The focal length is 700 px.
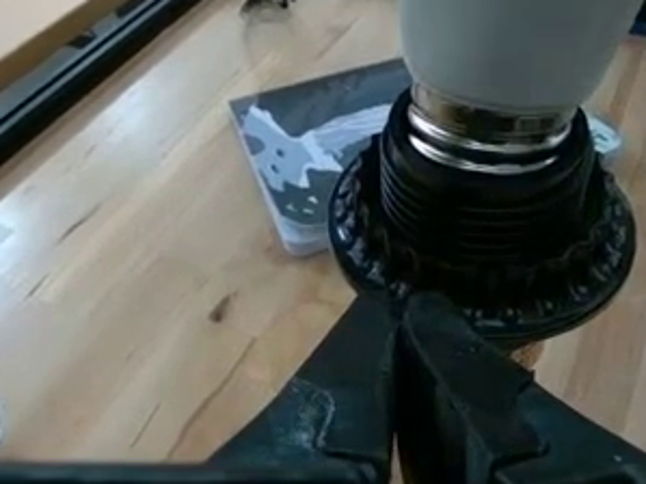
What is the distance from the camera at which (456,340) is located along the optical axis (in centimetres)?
8.5

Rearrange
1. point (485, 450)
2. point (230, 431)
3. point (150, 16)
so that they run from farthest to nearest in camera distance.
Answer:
point (150, 16), point (230, 431), point (485, 450)

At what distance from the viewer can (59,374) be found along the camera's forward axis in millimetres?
354

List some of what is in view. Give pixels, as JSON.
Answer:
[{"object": "black ribbed socket", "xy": [487, 221]}]

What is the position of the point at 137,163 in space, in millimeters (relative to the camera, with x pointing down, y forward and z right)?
(-53, 465, -123)

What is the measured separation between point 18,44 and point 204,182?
0.924 ft

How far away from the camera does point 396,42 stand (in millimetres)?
546

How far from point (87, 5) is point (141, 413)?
1.509 ft

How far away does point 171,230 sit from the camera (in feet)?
1.376

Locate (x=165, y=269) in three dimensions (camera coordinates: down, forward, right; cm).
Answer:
(1.5, 39.9, -8.9)

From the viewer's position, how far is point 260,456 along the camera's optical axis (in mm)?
60

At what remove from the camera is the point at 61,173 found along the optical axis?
46.3 cm

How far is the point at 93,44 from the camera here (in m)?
0.532

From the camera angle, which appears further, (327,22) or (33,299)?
(327,22)

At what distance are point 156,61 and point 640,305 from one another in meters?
0.392

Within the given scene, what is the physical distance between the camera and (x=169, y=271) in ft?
1.304

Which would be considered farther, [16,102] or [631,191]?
[16,102]

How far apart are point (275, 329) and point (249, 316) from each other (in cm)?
1.7
